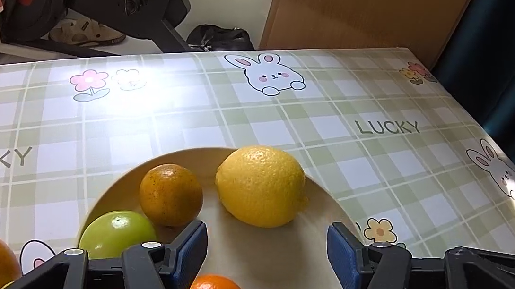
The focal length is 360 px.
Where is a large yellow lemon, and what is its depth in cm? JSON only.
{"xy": [260, 181], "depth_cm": 22.0}
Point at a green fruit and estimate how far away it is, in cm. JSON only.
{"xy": [116, 230], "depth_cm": 17.8}
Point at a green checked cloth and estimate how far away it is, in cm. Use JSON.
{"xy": [8, 151], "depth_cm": 23.9}
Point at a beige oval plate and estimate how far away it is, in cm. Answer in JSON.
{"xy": [273, 262], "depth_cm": 23.3}
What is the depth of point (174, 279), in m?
0.10
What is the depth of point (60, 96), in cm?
29.6
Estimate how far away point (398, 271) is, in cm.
8.7
